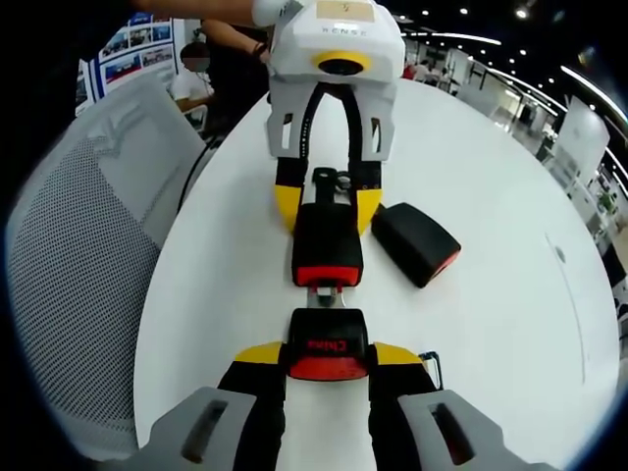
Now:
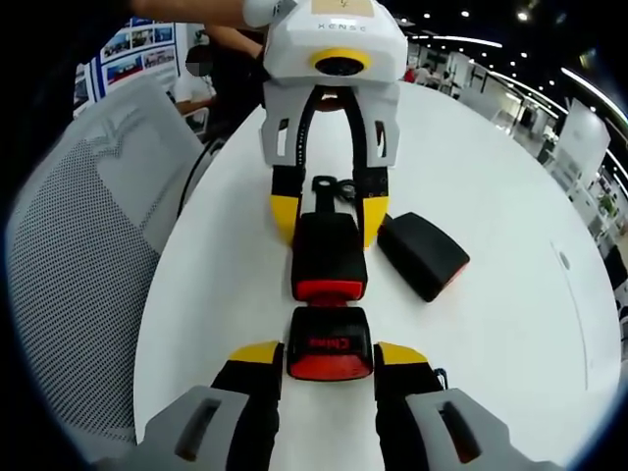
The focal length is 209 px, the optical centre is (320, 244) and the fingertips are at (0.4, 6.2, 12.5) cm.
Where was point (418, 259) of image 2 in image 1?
[410, 246]
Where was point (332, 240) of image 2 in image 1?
[330, 229]
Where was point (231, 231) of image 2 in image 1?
[231, 222]
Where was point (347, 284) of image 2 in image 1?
[345, 270]
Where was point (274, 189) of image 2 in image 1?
[278, 180]
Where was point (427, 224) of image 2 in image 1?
[419, 213]
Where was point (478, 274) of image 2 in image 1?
[471, 263]
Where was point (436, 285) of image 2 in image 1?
[427, 271]
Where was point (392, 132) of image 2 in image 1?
[387, 129]
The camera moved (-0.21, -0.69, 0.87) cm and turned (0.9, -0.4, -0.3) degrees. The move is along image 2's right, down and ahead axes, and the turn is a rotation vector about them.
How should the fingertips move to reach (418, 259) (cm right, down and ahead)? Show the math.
In image 1: (410, 246)
Lens distortion: small
Without the rotation = (410, 246) rotated by (-0.9, 0.4, 0.3) degrees = (412, 250)
Disparity in y = 250 - 259 = -9 px, too small to triangulate
Depth ≈ 14.7 cm
Right of the camera ≈ 7.5 cm
Down from the camera ≈ 1.2 cm
Offset = (right, down, depth) - fingertips = (7.5, 1.2, 14.7) - (0.4, 6.2, 12.5) = (7.1, -5.0, 2.2) cm
Between the fingers? no
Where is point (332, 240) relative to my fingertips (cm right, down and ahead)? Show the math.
In image 1: (330, 229)
Lens distortion: small
Without the rotation = (330, 229) rotated by (-0.9, 0.4, 0.3) degrees = (332, 232)
Disparity in y = 232 - 240 = -8 px, too small to triangulate
Depth ≈ 15.2 cm
Right of the camera = (x - centre x) · depth / focal length = (332 - 320) · 15.2 / 209 = 0.9 cm
Down from the camera = (y - centre y) · depth / focal length = (240 - 244) · 15.2 / 209 = -0.3 cm
Offset = (right, down, depth) - fingertips = (0.9, -0.3, 15.2) - (0.4, 6.2, 12.5) = (0.5, -6.5, 2.7) cm
Between the fingers? no
